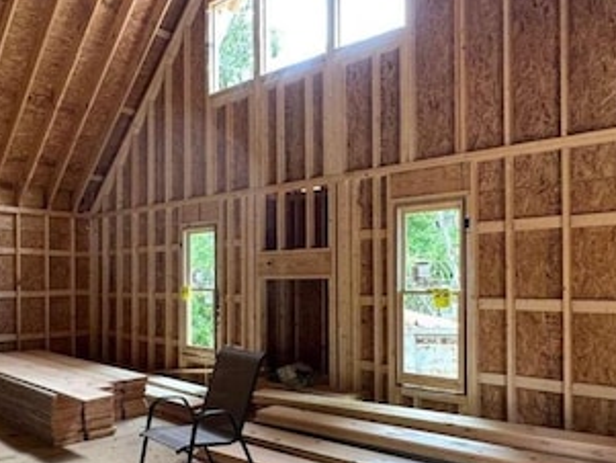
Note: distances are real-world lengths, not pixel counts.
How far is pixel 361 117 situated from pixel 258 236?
1736 mm

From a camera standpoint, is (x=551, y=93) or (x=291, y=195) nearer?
(x=551, y=93)

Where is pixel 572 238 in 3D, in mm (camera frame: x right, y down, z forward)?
(1950, 73, 4066)

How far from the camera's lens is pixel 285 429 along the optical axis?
452cm

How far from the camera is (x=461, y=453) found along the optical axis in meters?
3.60

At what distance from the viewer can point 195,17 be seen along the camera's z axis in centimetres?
703

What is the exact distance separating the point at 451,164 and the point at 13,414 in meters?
4.91

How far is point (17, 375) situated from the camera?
5408 mm

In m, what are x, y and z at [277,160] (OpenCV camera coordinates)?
(-0.36, -0.75, 5.89)

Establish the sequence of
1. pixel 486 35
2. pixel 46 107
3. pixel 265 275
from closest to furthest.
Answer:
pixel 486 35 → pixel 265 275 → pixel 46 107

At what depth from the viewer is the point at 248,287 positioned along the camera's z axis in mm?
6006

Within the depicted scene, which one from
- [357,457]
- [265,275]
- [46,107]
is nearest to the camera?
[357,457]

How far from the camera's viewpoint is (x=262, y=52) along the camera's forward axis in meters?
6.16

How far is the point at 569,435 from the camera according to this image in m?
3.74

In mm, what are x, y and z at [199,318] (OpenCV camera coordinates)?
(-1407, 1134, 6656)

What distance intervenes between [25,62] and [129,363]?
13.7ft

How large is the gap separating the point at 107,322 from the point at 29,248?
1.59 meters

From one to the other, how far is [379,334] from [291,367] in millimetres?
1245

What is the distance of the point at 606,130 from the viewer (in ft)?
13.1

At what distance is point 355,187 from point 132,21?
3745 millimetres

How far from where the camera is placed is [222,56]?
6792 millimetres

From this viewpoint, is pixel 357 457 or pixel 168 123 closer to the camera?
pixel 357 457
